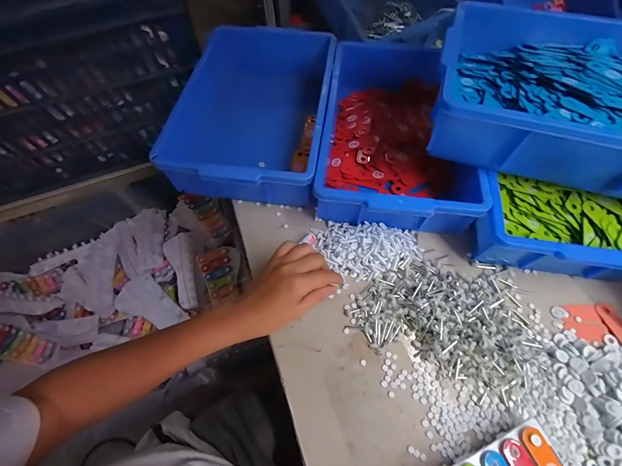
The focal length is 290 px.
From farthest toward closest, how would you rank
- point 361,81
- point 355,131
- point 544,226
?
point 361,81
point 355,131
point 544,226

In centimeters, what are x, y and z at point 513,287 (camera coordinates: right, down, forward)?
(30.5, 8.3, 42.5)

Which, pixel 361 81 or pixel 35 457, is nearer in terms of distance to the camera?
pixel 35 457

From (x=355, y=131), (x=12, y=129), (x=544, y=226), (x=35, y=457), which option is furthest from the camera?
(x=12, y=129)

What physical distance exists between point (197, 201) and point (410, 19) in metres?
0.775

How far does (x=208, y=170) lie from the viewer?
42.3cm

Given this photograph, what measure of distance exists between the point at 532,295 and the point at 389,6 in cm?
71.7

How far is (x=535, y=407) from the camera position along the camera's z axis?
1.156 feet

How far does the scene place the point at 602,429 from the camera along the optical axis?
33.3cm

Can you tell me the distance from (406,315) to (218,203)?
72.0cm

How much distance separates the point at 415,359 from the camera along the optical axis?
0.386m

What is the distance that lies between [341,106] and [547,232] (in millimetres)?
437

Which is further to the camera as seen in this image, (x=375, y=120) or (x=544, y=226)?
(x=375, y=120)

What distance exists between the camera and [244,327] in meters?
0.346

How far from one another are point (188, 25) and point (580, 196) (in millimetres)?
879

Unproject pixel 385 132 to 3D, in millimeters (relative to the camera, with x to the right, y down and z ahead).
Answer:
(141, -190, 539)

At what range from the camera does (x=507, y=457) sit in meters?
0.307

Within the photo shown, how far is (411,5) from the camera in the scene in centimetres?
69.6

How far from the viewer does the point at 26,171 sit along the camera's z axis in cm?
85.8

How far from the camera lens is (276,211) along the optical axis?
49.5 cm

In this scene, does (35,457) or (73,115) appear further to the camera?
(73,115)

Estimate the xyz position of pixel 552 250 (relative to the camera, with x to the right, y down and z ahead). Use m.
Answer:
(0.307, 0.023, 0.358)

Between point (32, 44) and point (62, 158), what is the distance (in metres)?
0.333
